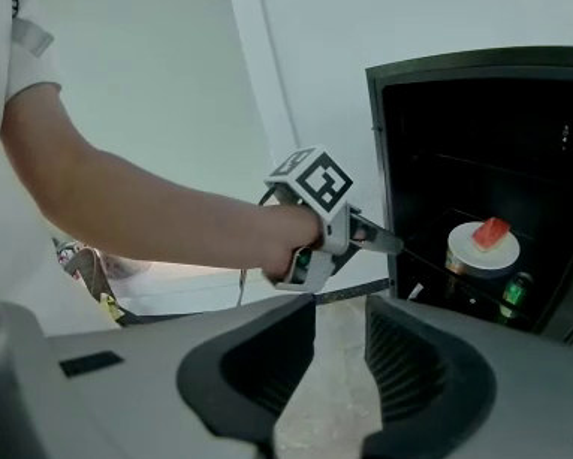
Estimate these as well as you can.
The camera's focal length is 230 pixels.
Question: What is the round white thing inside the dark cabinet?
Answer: A plate

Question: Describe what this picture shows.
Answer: A person's arm holds a gripper device with a black-and-white marker cube near an open dark cabinet containing a white plate with a red item on it, with another gripper's black jaws in the foreground.

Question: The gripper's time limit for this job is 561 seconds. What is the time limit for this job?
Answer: 561 seconds

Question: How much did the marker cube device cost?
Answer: Can't tell from the photo

Question: Quick check: how far is the plate @ x=482, y=247 from the spot @ x=515, y=295, in millimetres? No need to be exact. Leave out the unit.
Answer: 182

Question: distance camera the plate @ x=482, y=247
Use millimetres. No need to be exact. Leave out the unit.
Answer: 362

